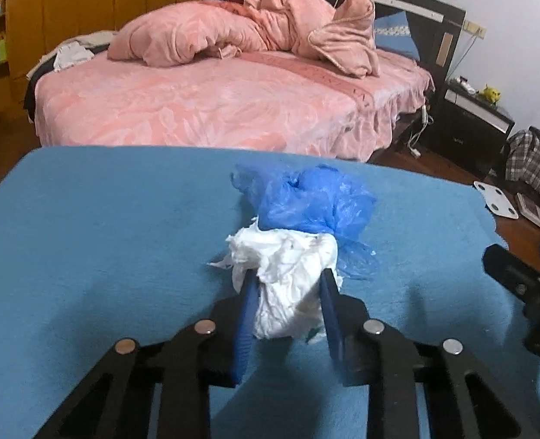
Which is the far one, the blue cloth-covered table near (92, 232) or the spot at (496, 72)? Reply in plain English.
=> Comparing the blue cloth-covered table near (92, 232) with the spot at (496, 72), the object at greater depth is the spot at (496, 72).
Is the crumpled white tissue wad near (287, 276) nearer to the camera than the crumpled blue plastic bag near (318, 202), or the other way round? Reply in plain English.
=> Between the crumpled blue plastic bag near (318, 202) and the crumpled white tissue wad near (287, 276), the one more in the foreground is the crumpled white tissue wad.
Is the separation between the spot at (398, 317) and the camera under 30 cm? Write 1 for yes and 0 for no.
=> 1
Please tell me the depth of the spot at (322, 53) as seen from the camera. A rough figure will do. Reply in plain English.
=> From where the picture was taken, the spot at (322, 53) is about 73 cm away.
Distance from camera to the spot at (373, 125): does it exceed 100 cm? Write 1 for yes and 0 for no.
=> 0
What depth does the camera see the spot at (438, 213) at? A rough figure will do. Reply in plain English.
=> The estimated depth of the spot at (438, 213) from the camera is 22 cm.
